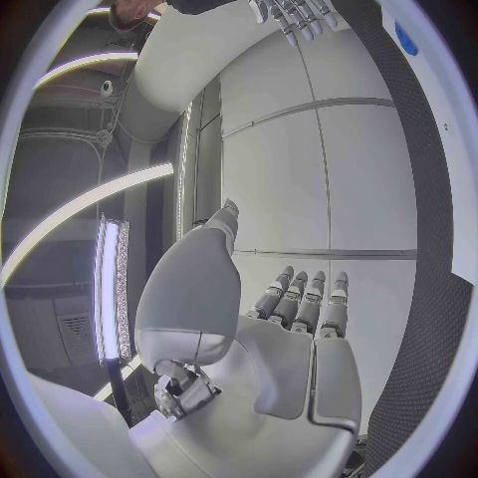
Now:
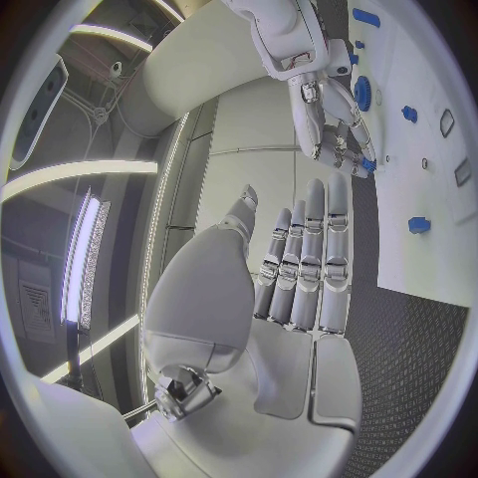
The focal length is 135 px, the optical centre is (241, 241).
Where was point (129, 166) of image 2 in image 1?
[145, 175]
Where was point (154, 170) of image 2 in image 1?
[170, 171]
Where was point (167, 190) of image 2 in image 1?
[187, 187]
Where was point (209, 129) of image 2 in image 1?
[217, 112]
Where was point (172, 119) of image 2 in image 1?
[177, 115]
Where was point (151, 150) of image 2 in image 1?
[163, 152]
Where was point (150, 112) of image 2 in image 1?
[152, 116]
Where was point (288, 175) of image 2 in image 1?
[314, 137]
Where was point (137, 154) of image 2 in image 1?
[151, 161]
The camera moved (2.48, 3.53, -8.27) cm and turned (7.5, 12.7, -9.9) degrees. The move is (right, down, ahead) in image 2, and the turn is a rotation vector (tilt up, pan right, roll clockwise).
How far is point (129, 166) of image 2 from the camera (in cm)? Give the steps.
In image 1: (145, 175)
Lens distortion: too large to triangulate
Estimated depth ~ 102.0 cm
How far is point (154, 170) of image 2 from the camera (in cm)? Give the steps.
In image 1: (170, 171)
Lens distortion: too large to triangulate
Estimated depth ~ 126.7 cm
